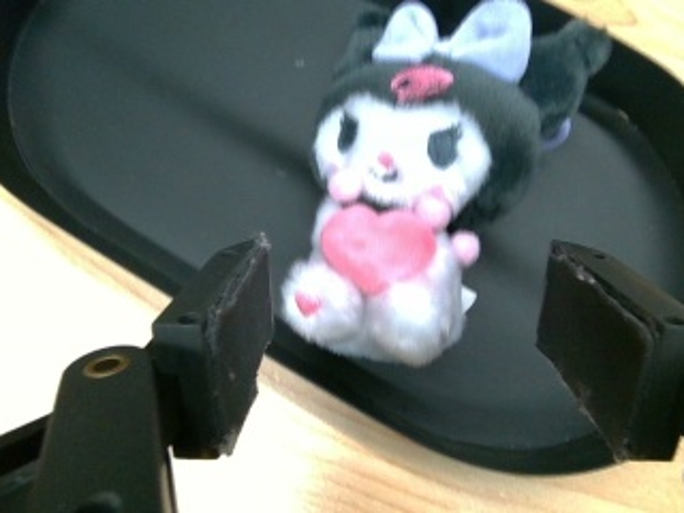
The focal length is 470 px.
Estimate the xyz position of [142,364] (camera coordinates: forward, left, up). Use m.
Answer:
(0.068, 0.028, -0.015)

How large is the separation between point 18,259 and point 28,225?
1.4 cm

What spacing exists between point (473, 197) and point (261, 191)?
87 mm

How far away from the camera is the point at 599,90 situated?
0.18 metres

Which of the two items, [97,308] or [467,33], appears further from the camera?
[97,308]

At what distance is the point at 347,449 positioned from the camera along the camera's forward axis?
16.7 centimetres

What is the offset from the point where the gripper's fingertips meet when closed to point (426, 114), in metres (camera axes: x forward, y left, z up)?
(0.021, -0.009, 0.047)

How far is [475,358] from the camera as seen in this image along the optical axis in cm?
16.9

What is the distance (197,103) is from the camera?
0.634 ft

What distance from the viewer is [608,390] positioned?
0.08 meters

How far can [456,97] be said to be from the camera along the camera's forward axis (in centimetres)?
13.1

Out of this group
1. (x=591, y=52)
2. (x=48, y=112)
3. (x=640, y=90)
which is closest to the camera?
(x=591, y=52)

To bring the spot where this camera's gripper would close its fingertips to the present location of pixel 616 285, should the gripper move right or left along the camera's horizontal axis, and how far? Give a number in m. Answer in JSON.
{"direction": "right", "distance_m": 0.031}

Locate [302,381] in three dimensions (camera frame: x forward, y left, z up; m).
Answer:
(0.173, 0.014, -0.046)

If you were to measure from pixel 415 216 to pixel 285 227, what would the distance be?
68 mm

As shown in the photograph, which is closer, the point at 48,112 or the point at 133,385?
the point at 133,385

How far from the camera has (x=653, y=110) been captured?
16.8 cm

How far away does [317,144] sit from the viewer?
149 millimetres

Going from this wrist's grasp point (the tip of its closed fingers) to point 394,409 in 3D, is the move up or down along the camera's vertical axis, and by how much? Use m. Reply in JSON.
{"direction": "down", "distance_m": 0.049}

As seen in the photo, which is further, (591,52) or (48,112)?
(48,112)

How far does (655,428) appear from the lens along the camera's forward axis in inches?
2.72

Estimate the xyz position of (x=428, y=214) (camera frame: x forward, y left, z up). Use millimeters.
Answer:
(129, -24, 12)

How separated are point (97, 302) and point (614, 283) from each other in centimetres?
17.5

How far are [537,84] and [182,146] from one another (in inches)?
5.29

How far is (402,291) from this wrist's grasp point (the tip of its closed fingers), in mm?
9

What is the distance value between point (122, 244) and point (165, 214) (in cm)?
2.0

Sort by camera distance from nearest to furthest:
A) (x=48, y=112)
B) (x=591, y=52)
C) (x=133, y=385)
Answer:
(x=133, y=385) → (x=591, y=52) → (x=48, y=112)
